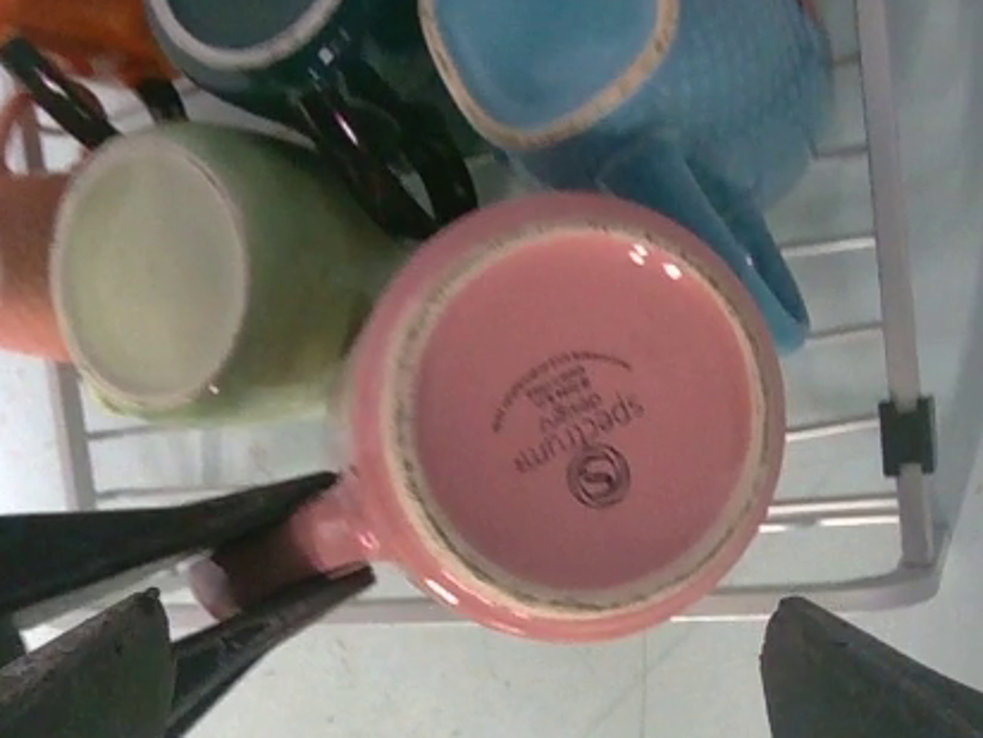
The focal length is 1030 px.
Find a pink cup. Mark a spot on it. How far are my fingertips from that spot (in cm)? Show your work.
Where the fingertips would meet: pixel (465, 611), depth ≈ 14.9 cm
Pink cup: pixel (561, 388), depth ≈ 19.5 cm
Ahead = object depth - fingertip depth = 19.5 - 14.9 = 4.6 cm
Right of the fingertips ≈ 1.8 cm
Down from the fingertips ≈ -3.7 cm
Total distance = √(ahead² + right² + down²) = √(4.6² + 1.8² + (-3.7)²) = 6.2 cm
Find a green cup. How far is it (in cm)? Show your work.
Location: (225, 266)
Edges: (133, 413), (279, 142)
Span in pixels = √((279 - 133)² + (413 - 142)²) = 308 px
Actual span ≈ 8.3 cm
Depth = focal length · actual span / span in pixels = 1030 · 8.3 / 308 = 27.8 cm
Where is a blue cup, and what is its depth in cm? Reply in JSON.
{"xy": [626, 41], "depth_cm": 19.6}
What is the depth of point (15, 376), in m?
0.493
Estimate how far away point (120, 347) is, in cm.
28.4
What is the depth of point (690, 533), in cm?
19.5
